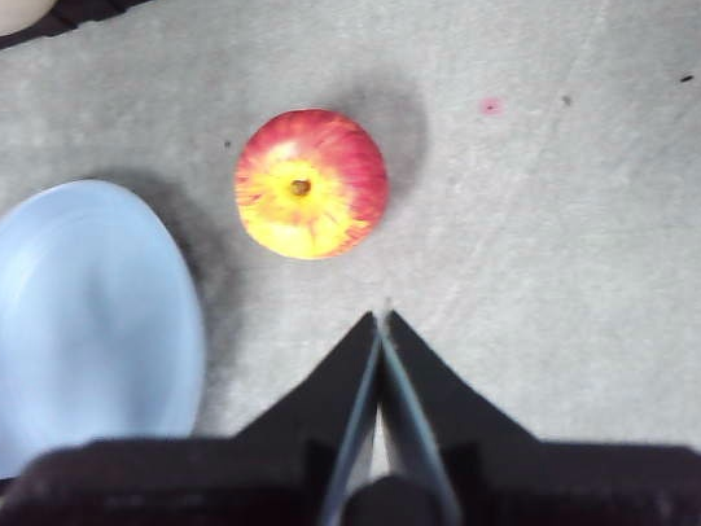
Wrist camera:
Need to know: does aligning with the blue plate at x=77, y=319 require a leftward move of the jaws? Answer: yes
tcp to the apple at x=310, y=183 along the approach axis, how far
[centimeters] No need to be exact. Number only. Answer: 14
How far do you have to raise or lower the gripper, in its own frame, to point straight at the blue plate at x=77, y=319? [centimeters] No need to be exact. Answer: down: 13
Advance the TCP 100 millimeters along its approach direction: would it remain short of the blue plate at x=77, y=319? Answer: yes
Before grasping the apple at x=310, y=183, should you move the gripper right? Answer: no
